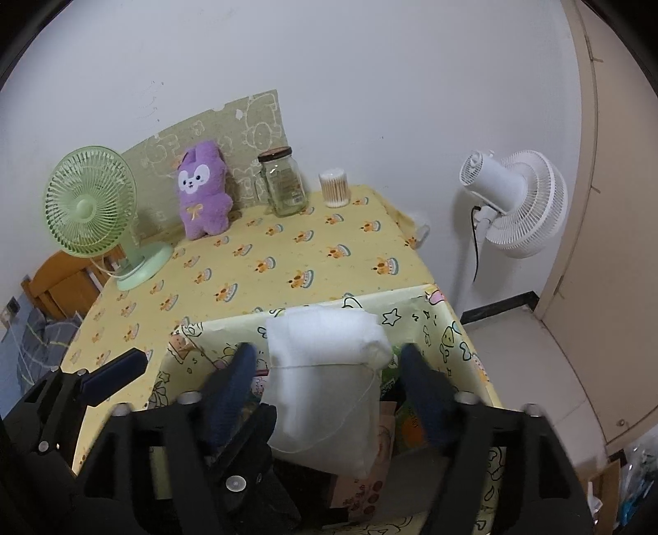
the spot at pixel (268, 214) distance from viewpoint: 21.8 inches
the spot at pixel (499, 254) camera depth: 32.2 inches
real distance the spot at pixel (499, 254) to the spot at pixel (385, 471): 37.9 inches
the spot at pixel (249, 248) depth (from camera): 17.5 inches
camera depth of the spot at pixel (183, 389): 5.9 inches
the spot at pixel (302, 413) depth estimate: 4.5 inches
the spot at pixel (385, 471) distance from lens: 5.0 inches
